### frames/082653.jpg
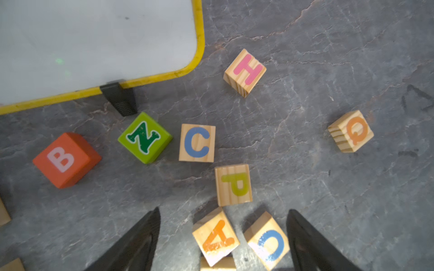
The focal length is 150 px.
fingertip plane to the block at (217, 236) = 1.3 cm
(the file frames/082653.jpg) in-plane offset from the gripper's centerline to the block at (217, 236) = left by 0.1 cm / down by 3.9 cm
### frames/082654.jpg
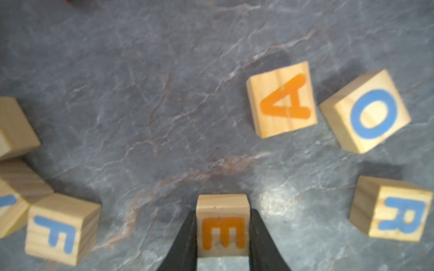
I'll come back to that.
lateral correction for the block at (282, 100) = right by 3.2 cm
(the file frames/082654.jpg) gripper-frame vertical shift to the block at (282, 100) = up by 6.8 cm
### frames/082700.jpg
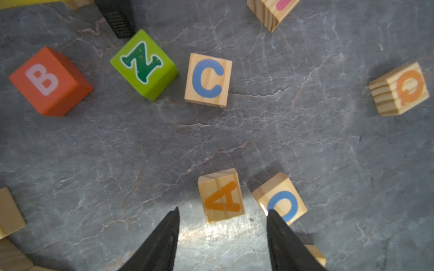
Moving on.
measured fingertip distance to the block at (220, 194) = 1.7 cm
